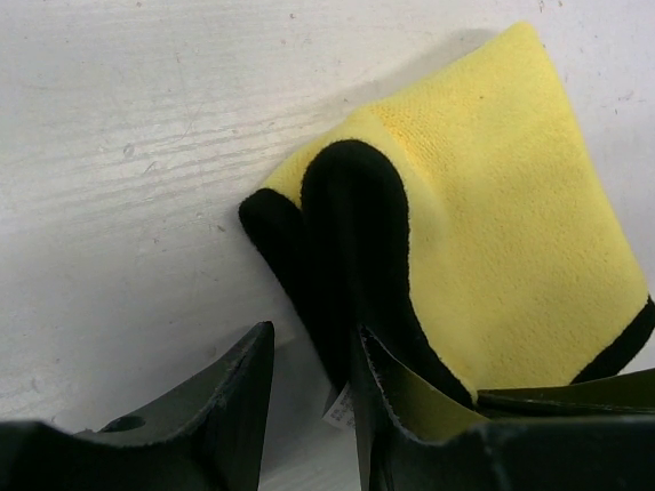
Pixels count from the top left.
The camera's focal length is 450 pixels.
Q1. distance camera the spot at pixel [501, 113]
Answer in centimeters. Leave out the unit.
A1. 17.6

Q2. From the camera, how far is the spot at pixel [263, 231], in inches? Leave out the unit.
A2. 5.7

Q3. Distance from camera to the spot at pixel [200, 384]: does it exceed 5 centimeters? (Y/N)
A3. Y

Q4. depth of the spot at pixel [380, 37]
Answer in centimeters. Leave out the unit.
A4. 17.4

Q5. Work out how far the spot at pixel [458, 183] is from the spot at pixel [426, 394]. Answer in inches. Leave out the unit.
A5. 4.0

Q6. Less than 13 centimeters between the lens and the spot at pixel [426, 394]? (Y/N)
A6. Y

